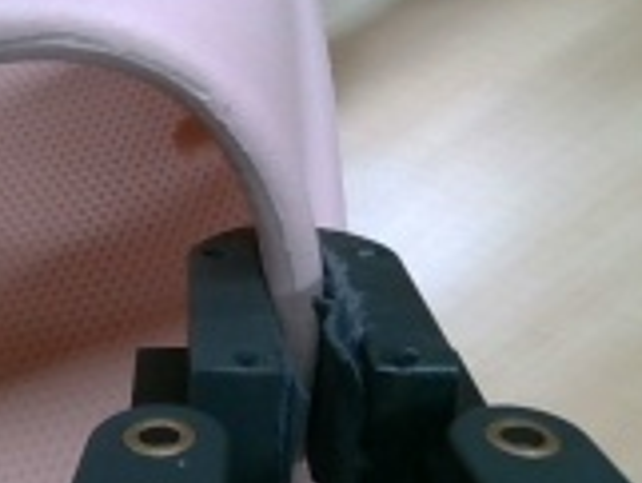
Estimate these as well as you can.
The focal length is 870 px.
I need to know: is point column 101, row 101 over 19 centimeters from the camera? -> no
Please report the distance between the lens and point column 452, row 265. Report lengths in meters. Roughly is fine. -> Around 0.26 meters.
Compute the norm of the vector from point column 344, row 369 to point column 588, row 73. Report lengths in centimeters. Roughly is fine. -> It comes to 25 centimeters.
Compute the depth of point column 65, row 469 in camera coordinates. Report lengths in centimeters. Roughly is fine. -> Its depth is about 14 centimeters.
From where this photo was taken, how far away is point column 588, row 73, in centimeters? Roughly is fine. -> Estimated at 31 centimeters.
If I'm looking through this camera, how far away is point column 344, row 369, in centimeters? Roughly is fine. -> 8 centimeters, roughly.
